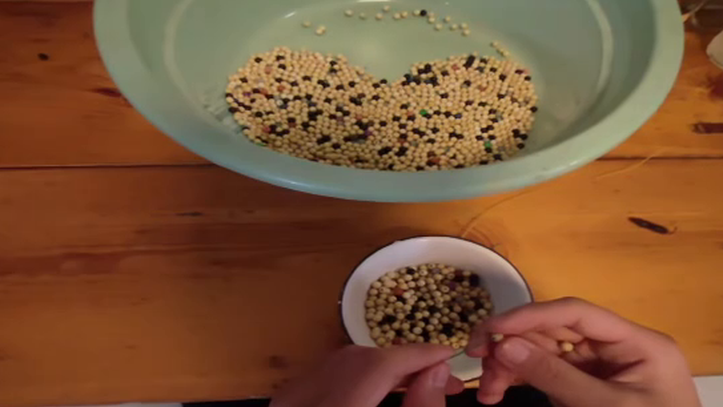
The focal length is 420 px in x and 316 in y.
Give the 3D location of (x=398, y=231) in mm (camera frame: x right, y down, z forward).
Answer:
(28, 29, 309)

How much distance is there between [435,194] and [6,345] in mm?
300

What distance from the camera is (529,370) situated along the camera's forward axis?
6.35 inches

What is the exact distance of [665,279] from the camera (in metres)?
0.288

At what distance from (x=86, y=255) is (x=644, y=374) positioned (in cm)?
34.5

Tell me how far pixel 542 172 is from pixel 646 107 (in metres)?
0.084

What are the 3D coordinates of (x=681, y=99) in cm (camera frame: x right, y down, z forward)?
(28.0, -12.0, 36.5)

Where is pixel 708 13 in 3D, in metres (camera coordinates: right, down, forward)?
(0.331, -0.239, 0.408)

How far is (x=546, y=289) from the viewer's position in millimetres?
286

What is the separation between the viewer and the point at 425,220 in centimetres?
31.0

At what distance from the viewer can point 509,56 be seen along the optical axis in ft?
1.241

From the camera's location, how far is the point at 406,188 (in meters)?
0.210

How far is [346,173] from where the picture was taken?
0.213 meters

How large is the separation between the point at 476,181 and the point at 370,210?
0.394ft

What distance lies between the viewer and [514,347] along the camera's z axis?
0.167 meters

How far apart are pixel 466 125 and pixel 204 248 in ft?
0.781

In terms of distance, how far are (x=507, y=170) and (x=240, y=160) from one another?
0.440 ft

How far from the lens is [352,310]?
0.806 ft
